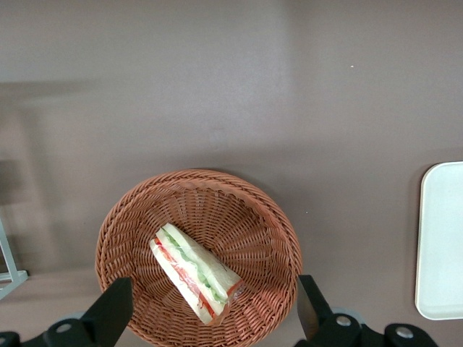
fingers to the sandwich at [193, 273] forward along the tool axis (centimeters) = 18.5
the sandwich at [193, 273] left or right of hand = left
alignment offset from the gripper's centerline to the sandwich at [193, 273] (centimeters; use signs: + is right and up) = (-3.9, -10.4)
